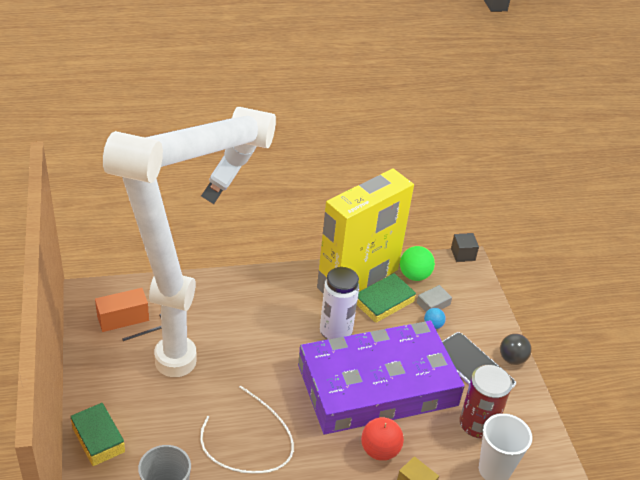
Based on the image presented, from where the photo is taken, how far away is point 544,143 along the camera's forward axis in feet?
11.53

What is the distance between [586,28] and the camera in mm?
4172

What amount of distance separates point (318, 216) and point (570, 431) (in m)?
1.07

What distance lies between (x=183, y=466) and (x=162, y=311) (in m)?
0.27

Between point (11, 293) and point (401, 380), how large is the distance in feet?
5.17

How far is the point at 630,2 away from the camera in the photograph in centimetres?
438.3

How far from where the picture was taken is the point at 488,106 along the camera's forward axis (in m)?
3.66

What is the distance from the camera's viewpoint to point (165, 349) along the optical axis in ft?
5.26

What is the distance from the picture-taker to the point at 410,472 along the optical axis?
1.49 meters

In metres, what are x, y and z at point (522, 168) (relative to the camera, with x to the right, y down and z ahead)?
(0.732, -0.258, 3.390)

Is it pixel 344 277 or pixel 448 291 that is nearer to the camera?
pixel 344 277

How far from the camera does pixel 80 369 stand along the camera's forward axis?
1.62 meters

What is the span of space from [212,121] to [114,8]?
0.90 metres

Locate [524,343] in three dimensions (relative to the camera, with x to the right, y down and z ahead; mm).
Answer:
(365, 185, 1674)

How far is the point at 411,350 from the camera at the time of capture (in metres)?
1.64

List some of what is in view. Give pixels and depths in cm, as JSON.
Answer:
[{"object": "block", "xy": [464, 247], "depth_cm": 186.7}, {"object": "ball", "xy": [515, 349], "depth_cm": 166.9}]

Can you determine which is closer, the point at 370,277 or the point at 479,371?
the point at 479,371

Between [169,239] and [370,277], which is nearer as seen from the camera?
[169,239]
